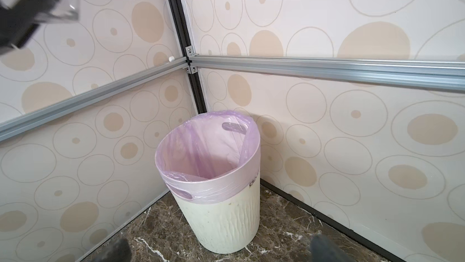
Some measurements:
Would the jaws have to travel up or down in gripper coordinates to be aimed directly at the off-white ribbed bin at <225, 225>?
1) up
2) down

2

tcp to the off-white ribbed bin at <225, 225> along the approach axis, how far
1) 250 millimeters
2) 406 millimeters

1

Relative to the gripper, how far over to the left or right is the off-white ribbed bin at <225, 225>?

Right 15 millimeters.

